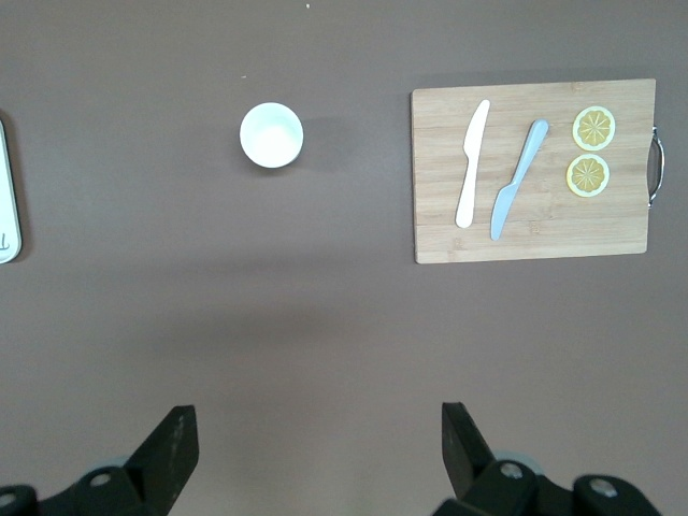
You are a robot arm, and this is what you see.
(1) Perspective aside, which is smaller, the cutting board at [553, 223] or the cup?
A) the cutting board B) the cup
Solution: B)
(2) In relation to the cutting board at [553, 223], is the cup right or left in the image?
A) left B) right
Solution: A)
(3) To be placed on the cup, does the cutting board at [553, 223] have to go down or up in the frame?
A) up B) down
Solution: A)
